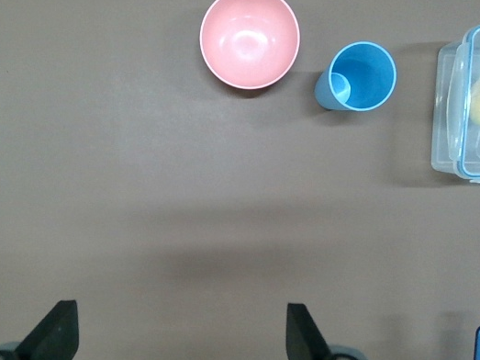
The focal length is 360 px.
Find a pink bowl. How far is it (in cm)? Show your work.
Location: (250, 33)
Edges: (200, 38), (299, 38)
Span in pixels = 299 - 200 = 99 px
Actual span ~ 13.6 cm
Distance = focal length * actual span / span in pixels = 360 * 13.6 / 99 = 49.5 cm
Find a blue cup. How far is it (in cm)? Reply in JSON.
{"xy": [358, 81], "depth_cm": 50.4}
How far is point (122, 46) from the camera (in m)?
0.530
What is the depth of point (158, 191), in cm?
54.6
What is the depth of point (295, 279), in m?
0.556
